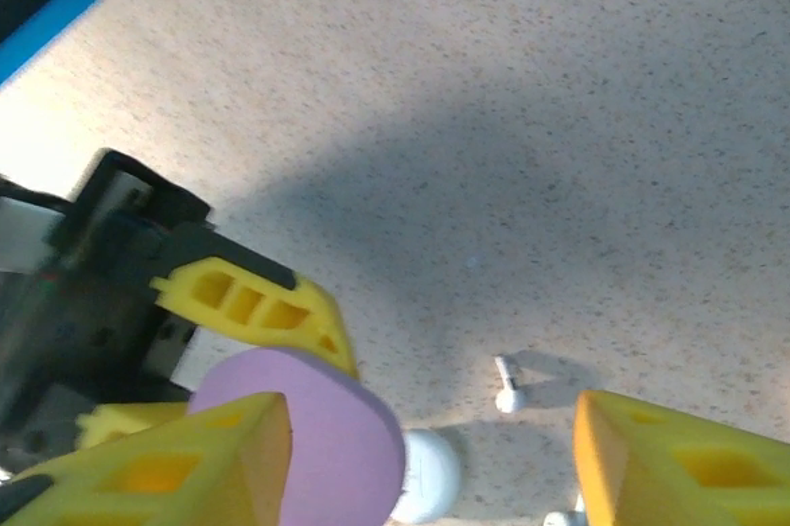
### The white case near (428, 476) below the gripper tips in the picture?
yes

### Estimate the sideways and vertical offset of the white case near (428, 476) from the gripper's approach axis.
0.1 cm right, 17.7 cm down

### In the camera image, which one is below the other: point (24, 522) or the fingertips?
point (24, 522)

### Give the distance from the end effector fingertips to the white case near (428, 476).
21.7 cm

